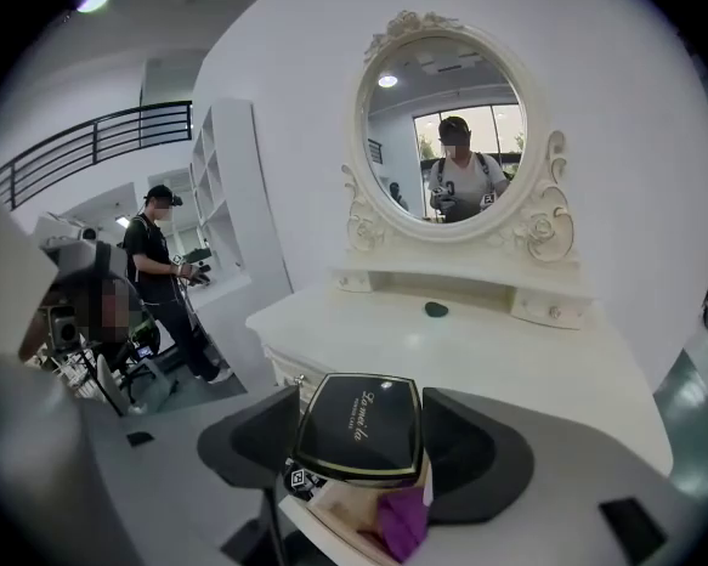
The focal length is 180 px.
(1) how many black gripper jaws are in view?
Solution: There are two black gripper jaws.
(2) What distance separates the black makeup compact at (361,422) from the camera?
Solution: 80 mm
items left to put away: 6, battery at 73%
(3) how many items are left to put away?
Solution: 6 items
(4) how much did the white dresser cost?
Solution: can't tell from the photo
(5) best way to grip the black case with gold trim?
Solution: by its sides, with light pressure
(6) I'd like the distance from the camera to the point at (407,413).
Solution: 82 mm
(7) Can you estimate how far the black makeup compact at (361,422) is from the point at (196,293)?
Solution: 1542 mm
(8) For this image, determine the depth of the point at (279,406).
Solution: 69 mm
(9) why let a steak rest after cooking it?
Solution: Resting helps the meat hold on to its juices when you cut it.
